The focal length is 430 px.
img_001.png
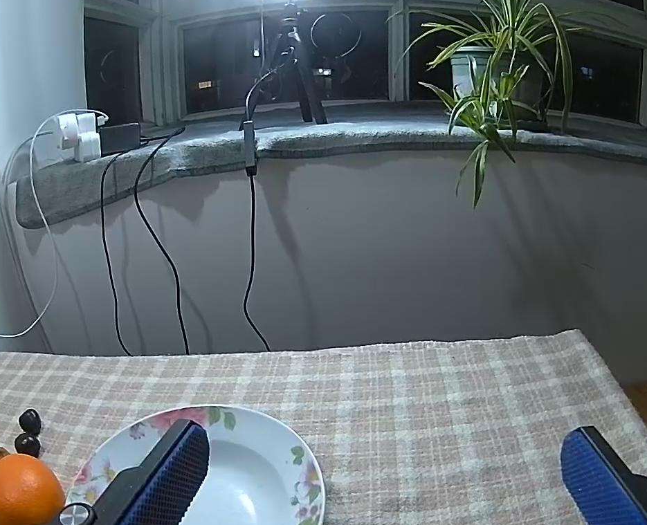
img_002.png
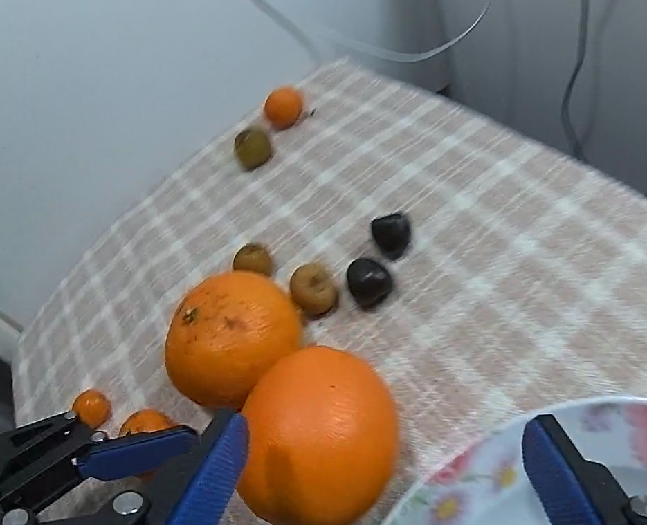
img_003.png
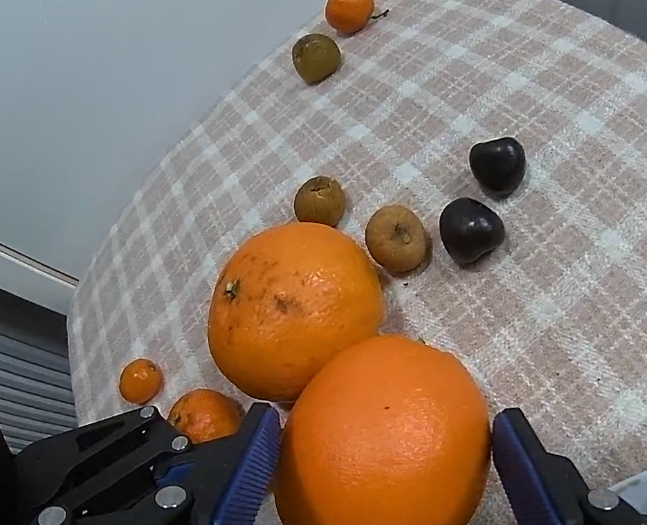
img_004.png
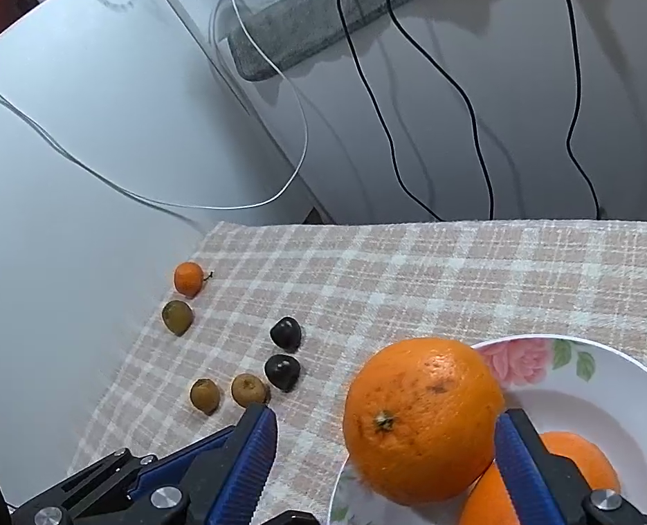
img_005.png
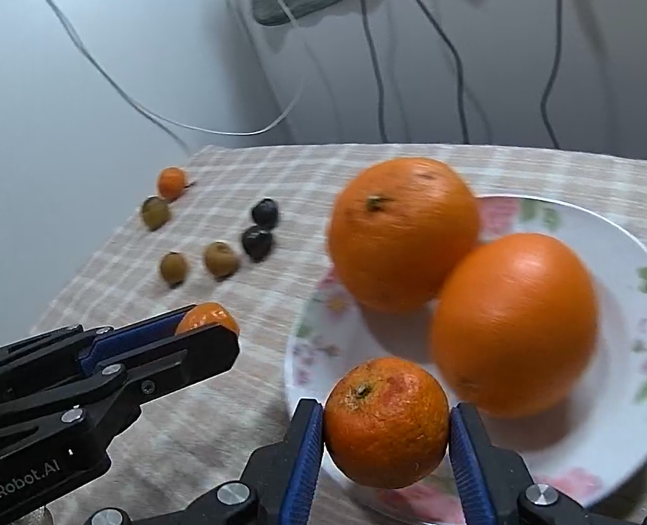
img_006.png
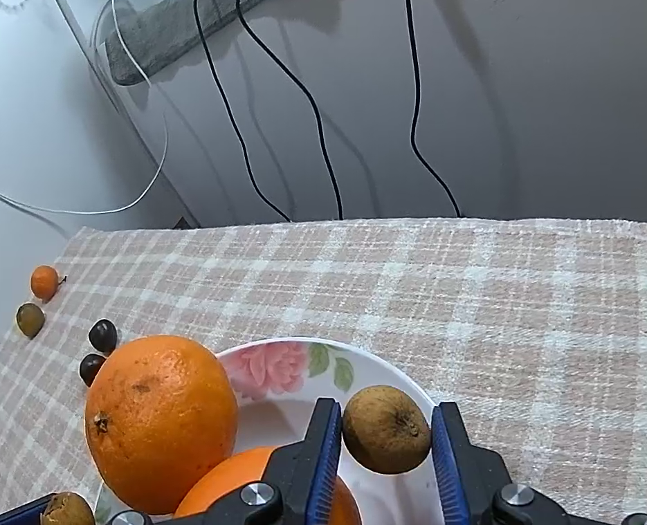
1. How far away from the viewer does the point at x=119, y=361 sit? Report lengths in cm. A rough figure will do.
15
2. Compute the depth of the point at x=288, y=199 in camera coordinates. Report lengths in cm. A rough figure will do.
58
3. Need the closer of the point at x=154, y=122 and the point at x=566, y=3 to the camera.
point at x=566, y=3
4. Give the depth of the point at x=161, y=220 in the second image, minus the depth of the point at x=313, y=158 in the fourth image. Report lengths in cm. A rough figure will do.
-28
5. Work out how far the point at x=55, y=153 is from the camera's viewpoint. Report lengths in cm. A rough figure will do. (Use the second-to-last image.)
42
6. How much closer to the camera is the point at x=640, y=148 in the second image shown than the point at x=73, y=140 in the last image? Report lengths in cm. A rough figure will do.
16
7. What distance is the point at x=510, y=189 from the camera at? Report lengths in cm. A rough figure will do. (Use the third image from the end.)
49
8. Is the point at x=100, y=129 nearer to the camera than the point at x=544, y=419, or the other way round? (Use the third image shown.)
point at x=544, y=419
